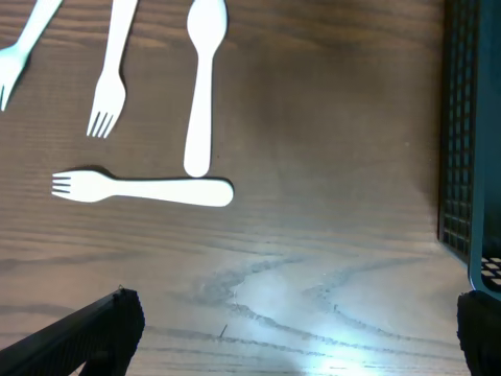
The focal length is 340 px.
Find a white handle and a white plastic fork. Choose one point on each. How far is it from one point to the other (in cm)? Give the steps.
White handle: pixel (207, 192), depth ≈ 29.5 cm
White plastic fork: pixel (110, 89), depth ≈ 29.3 cm
Difference in the image plane ≈ 12.3 cm
Depth difference = 29.5 - 29.3 = 0.2 cm
Straight-line distance = sqrt(difference in the image plane^2 + depth difference^2) = sqrt(12.3^2 + 0.2^2) = 12.3 cm
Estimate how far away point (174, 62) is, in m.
0.293
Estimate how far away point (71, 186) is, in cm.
29.5
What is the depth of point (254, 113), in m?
0.294
